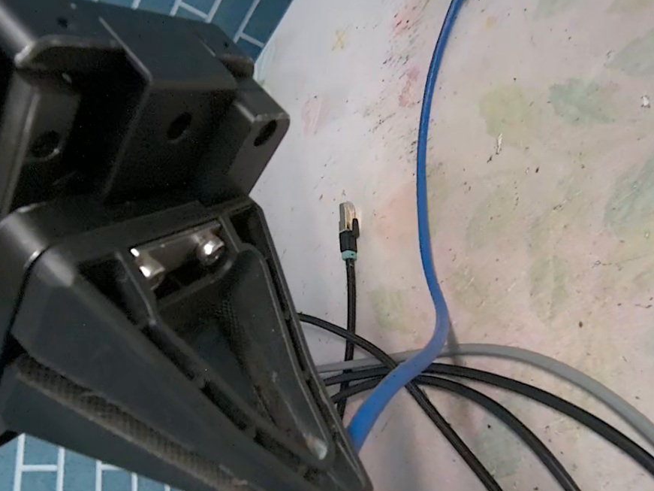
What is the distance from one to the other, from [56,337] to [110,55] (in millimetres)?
48

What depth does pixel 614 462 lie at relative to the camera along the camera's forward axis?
0.228 meters

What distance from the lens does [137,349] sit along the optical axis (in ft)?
0.296

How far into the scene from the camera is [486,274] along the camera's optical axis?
30.6cm

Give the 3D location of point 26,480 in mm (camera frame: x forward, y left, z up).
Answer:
(503, 321, -234)

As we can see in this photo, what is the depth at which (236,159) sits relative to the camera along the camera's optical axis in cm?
12.3

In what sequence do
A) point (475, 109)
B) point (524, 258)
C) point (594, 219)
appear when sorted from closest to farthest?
point (594, 219) < point (524, 258) < point (475, 109)

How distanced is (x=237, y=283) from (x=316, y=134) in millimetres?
374

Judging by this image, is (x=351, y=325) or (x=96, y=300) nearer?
(x=96, y=300)

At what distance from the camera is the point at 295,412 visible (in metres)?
0.121

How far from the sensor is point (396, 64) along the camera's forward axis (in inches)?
16.54

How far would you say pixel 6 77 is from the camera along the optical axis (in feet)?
0.278

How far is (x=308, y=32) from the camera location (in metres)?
0.544

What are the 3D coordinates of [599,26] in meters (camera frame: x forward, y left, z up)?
(0.288, -0.144, 0.106)

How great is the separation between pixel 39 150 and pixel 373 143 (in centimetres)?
34.4

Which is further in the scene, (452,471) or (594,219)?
(452,471)

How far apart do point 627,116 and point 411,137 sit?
150 millimetres

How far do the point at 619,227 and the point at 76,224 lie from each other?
0.247 m

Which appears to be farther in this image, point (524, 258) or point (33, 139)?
point (524, 258)

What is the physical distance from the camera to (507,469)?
0.267m

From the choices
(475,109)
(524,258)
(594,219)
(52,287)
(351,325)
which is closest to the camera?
(52,287)

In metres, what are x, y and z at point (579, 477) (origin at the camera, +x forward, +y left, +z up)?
(0.238, -0.122, -0.106)
